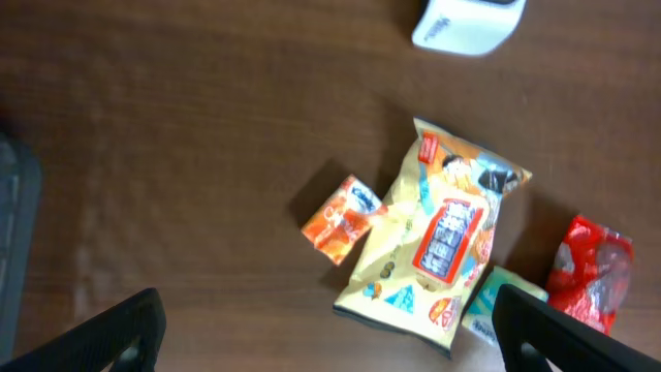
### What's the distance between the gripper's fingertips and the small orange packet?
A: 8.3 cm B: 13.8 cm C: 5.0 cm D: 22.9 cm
D: 22.9 cm

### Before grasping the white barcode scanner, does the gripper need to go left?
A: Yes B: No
B: No

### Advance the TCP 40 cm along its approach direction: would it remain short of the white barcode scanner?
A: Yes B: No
B: No

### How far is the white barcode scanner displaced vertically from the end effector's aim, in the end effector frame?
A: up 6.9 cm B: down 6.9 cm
A: up 6.9 cm

